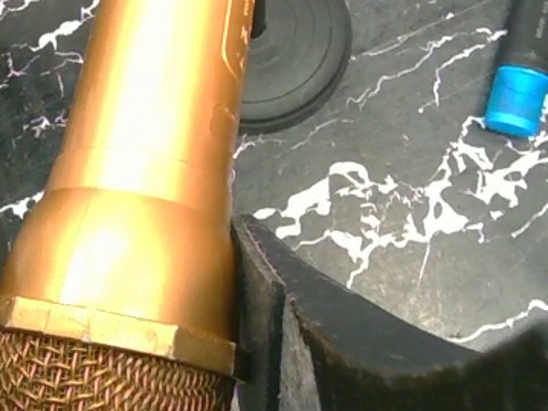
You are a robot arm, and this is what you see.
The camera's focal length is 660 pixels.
> I need the actual distance from the spot at pixel (448, 275) to the spot at pixel (536, 213), not the on-screen one.
Around 5.6 cm
> Compared with the spot at pixel (220, 385), is the spot at pixel (17, 90) closer to the camera?
No
> Is the spot at pixel (299, 32) at a shallower depth than the spot at pixel (92, 339)?
No
> Work out whether the spot at pixel (448, 275) or the spot at pixel (6, 280) is the more distant one.
The spot at pixel (448, 275)
> Find the depth of the spot at pixel (536, 213).
Around 37.4 cm
> What distance separates the spot at pixel (17, 90) from the spot at pixel (299, 32)?
Around 17.6 cm
> For the log: distance between the spot at pixel (220, 385) and the spot at pixel (6, 280)?
Around 4.1 cm
